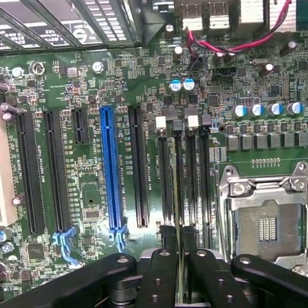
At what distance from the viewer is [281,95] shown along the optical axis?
0.183m

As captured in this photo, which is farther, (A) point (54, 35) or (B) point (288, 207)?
(B) point (288, 207)

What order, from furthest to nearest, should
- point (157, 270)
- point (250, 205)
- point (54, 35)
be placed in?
point (250, 205) → point (54, 35) → point (157, 270)

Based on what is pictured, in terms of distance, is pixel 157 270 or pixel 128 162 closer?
pixel 157 270

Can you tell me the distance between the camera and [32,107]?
193 millimetres

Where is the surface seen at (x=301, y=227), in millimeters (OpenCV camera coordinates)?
(116, 58, 190)

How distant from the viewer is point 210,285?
8.0cm

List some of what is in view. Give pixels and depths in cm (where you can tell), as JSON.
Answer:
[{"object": "ram", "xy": [180, 269]}, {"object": "empty silver CPU socket", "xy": [268, 224], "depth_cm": 19.1}]

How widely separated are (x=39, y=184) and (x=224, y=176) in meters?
0.142

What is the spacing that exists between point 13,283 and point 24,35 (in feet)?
0.613

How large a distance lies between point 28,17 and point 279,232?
0.718ft

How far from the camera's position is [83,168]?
195 mm

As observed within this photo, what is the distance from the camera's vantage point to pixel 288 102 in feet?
0.603

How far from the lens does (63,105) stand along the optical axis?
191mm

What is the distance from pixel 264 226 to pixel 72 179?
0.502ft

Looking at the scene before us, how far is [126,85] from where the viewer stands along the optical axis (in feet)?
0.617

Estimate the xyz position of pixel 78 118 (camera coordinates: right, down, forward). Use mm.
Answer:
(-54, -25, 184)

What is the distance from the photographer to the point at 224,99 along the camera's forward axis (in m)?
0.186
